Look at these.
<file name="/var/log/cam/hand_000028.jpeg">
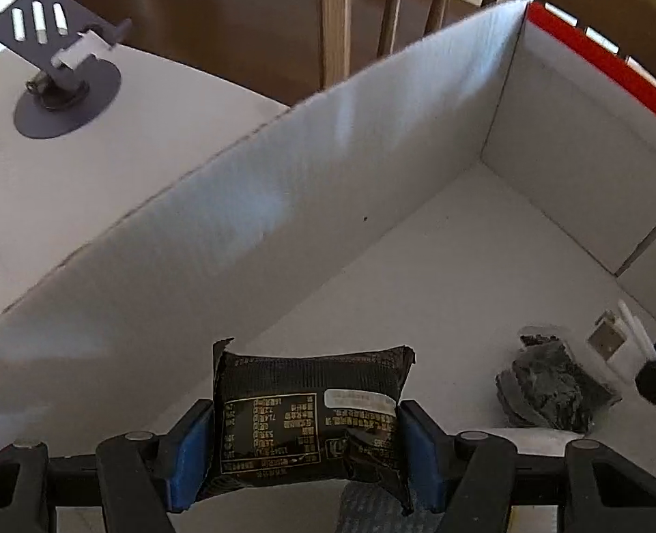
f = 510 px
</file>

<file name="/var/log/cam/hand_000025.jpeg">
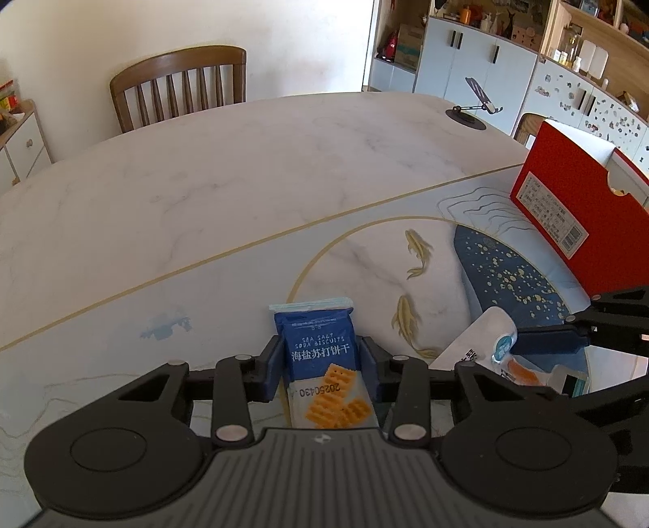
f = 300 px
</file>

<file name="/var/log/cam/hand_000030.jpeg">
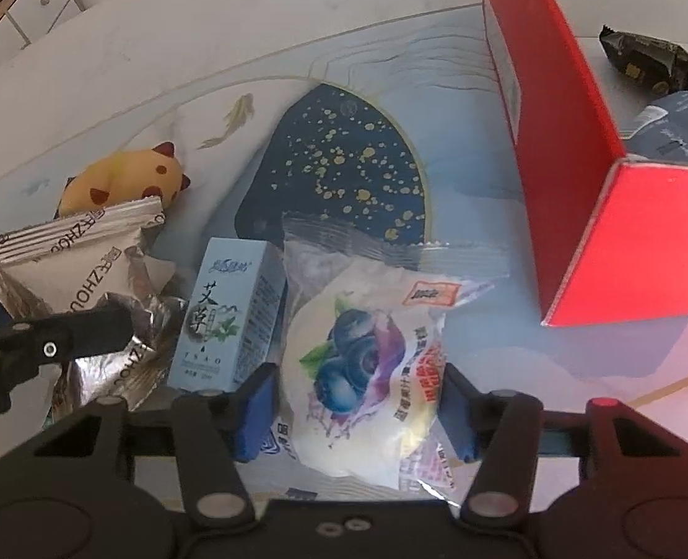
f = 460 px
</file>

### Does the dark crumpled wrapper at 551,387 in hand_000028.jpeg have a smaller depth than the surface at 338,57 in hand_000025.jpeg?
yes

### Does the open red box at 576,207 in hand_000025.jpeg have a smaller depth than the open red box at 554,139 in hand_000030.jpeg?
no

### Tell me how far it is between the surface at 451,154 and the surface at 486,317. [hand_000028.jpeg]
79 mm

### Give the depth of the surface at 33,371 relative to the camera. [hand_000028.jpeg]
127 mm

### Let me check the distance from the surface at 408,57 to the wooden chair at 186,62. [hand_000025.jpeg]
2100 mm

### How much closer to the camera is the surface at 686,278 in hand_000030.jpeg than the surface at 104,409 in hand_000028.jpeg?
44 mm

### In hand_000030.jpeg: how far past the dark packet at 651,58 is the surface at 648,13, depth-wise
28 mm

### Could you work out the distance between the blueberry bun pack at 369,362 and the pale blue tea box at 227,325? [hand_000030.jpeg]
74 mm

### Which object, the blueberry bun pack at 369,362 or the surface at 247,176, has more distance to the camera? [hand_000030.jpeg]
the surface at 247,176

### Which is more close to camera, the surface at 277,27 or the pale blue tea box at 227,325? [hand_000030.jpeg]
the pale blue tea box at 227,325

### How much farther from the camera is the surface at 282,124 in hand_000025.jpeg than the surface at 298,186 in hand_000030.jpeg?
122 mm

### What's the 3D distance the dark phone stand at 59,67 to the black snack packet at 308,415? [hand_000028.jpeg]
260 mm

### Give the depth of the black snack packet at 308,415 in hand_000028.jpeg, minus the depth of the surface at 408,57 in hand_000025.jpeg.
-1928 mm

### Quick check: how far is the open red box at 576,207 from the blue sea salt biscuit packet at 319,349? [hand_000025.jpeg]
277 mm

